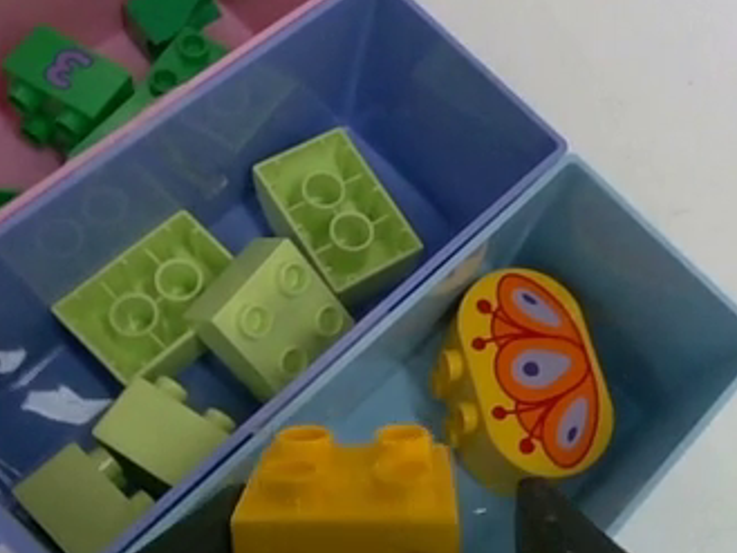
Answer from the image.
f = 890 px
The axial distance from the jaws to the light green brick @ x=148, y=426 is six centimetres.
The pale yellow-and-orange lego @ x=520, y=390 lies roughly eleven centimetres from the fingertips.
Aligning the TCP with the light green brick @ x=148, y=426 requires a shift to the left.
